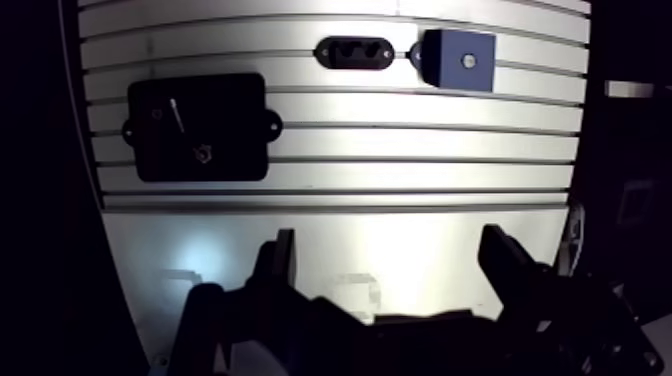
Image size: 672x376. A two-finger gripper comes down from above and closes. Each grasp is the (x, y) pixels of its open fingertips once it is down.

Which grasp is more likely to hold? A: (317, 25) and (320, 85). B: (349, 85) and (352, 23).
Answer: B

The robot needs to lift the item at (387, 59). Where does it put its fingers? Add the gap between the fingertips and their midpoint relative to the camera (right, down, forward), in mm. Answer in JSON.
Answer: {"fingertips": [[354, 78], [355, 30]], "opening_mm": 65, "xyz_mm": [45, -183, 487]}

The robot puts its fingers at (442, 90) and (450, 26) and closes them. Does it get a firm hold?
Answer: Yes

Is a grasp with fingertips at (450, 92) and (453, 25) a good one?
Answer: Yes

